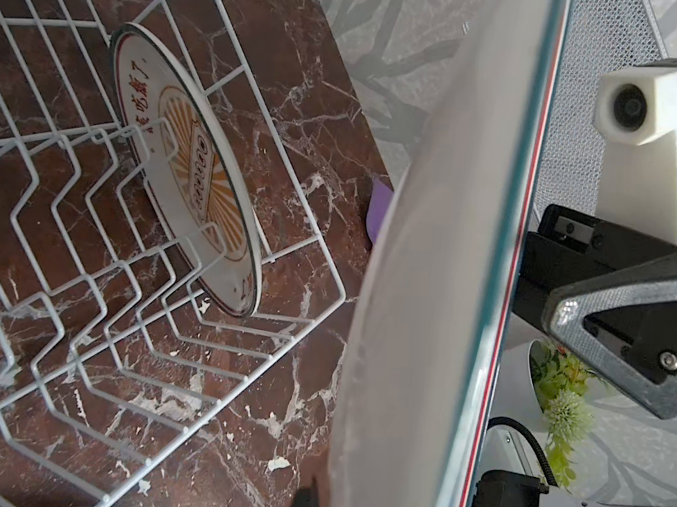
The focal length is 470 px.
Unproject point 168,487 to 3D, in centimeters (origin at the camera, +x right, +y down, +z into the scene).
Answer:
(-13.3, 17.2, 36.9)

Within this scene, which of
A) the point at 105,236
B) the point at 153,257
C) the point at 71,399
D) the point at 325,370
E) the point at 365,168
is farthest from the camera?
the point at 365,168

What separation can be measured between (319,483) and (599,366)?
1.186 feet

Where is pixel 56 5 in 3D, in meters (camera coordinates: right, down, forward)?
(-0.238, -0.196, 0.394)

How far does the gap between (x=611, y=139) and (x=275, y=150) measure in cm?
39.0

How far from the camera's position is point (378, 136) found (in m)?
0.813

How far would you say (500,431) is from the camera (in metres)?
0.648

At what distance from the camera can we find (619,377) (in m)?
0.196

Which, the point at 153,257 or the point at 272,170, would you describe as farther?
the point at 272,170

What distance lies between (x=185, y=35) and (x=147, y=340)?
0.306 m

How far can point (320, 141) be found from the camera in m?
0.627

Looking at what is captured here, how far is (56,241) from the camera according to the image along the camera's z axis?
349 millimetres

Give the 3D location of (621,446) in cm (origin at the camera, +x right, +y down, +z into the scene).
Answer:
(45.6, 29.0, 75.4)

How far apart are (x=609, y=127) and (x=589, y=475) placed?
29.74 inches

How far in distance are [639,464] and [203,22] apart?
873mm

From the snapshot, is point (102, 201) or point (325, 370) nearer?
point (102, 201)

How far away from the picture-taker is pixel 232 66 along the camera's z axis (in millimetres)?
536

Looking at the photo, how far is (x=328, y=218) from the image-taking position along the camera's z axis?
60.2cm

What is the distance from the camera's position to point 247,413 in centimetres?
44.0

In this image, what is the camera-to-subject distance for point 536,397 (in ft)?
2.188

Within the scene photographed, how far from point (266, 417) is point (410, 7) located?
59.8 centimetres

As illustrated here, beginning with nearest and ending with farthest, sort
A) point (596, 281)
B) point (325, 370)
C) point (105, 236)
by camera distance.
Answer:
1. point (596, 281)
2. point (105, 236)
3. point (325, 370)

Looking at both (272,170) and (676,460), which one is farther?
(676,460)
